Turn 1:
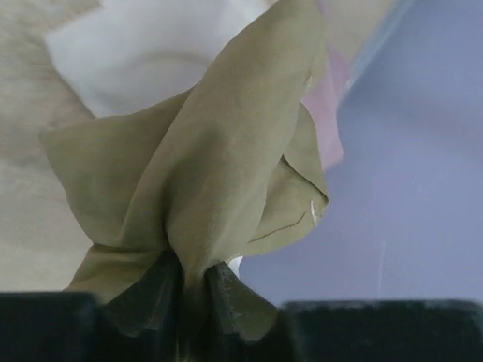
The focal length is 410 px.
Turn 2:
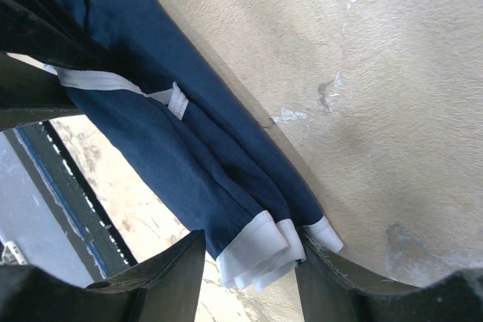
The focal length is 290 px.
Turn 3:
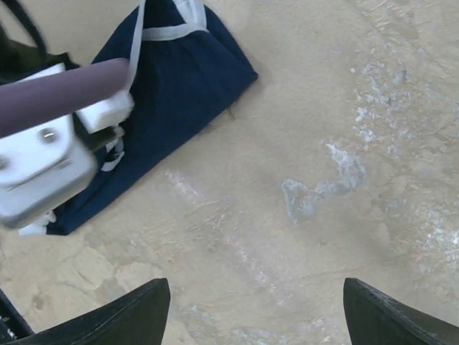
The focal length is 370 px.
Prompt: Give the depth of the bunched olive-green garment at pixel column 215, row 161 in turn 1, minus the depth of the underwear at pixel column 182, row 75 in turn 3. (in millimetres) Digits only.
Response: -124

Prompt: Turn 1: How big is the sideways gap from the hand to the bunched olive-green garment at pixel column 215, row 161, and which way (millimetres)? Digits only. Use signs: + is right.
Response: 7

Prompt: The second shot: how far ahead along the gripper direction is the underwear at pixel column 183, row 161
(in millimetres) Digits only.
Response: 23

